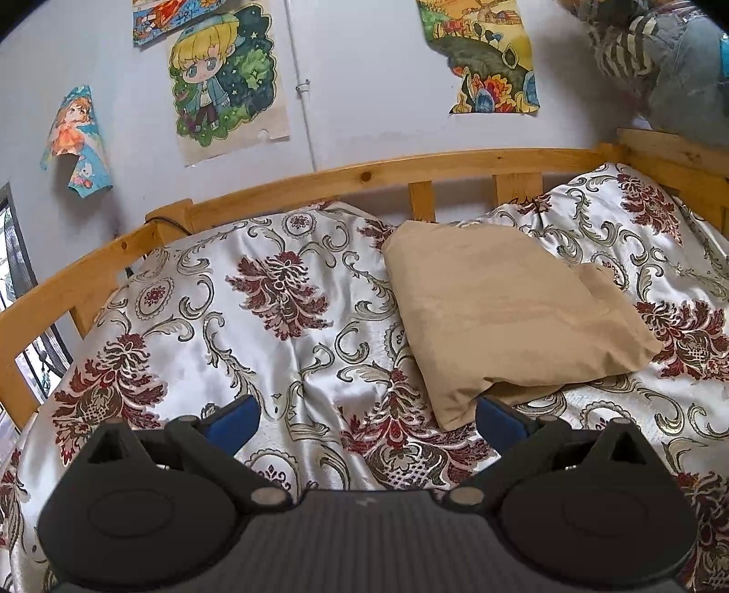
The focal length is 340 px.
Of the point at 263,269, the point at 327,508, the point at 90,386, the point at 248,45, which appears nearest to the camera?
the point at 327,508

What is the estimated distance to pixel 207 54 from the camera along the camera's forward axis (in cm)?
51.5

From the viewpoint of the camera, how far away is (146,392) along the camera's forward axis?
278mm

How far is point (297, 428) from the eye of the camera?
284mm

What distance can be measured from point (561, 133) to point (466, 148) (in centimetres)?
26.4

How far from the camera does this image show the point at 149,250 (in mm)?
562

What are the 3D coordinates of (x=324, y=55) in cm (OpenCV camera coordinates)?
(-9.2, -54.7, 55.2)

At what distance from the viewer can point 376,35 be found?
535 millimetres

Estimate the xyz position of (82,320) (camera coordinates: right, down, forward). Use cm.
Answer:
(-41.0, 0.6, 35.8)

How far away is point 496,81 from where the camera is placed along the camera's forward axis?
58.6 centimetres

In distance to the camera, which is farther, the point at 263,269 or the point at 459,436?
the point at 263,269

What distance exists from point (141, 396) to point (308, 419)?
169mm

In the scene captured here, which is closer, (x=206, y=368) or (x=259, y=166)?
(x=206, y=368)

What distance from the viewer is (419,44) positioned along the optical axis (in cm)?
54.6

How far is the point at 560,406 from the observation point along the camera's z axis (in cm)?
28.4

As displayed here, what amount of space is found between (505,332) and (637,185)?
1.683 feet

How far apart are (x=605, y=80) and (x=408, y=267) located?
81.0 centimetres

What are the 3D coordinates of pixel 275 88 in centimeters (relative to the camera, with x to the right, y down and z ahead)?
(-19.3, -47.8, 57.5)

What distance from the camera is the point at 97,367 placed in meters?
0.286

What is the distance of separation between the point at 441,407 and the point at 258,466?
6.61 inches

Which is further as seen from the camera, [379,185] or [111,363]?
[379,185]

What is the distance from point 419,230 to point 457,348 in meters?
0.214

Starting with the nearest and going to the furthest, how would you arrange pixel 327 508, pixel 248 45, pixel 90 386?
pixel 327 508, pixel 90 386, pixel 248 45
